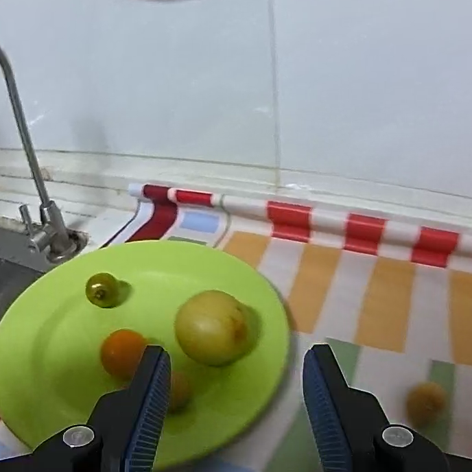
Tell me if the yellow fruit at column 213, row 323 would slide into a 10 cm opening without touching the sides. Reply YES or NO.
YES
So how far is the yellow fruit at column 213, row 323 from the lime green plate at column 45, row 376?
13.1 cm
